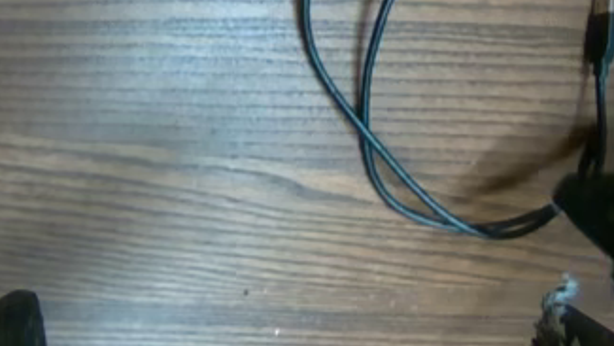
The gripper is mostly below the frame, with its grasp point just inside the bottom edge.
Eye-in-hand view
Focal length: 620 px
Question: how far forward must the claw go to be level with the plug at <601, 46>
Answer in cm. Round it. Spell it out.
Answer: Twenty-seven centimetres

Question: is the gripper right of the plug at <601, 46>
Write 1 for yes and 0 for no.
Answer: 0

